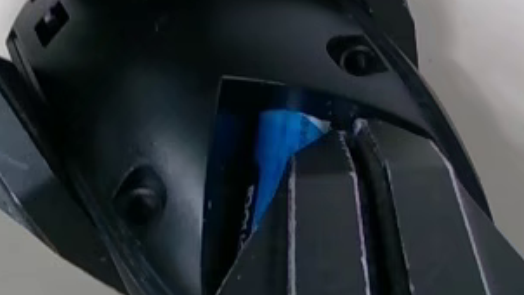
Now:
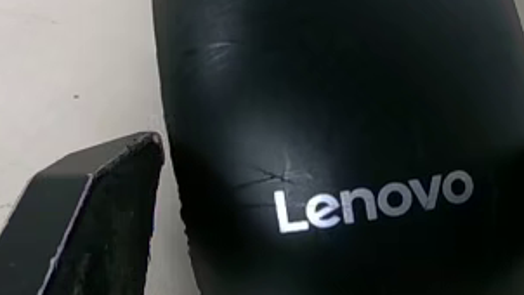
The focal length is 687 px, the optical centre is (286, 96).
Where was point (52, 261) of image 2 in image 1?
on the gripper
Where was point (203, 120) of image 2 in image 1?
moved
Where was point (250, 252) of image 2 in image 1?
moved
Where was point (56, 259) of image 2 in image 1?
on the gripper
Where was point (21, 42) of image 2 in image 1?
out of view
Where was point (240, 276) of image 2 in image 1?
moved
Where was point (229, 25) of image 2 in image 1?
moved
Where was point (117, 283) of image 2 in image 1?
on the gripper
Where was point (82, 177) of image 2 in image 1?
on the gripper
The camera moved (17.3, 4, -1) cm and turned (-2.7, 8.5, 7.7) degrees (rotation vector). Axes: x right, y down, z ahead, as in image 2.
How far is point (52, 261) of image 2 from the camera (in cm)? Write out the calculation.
Same point in image 1: it moves with the camera, so can't triangulate
Estimated depth: about 6.3 cm
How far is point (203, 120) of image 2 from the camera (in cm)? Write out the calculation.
Same point in image 1: it moved, so can't triangulate
Estimated depth: about 9.8 cm
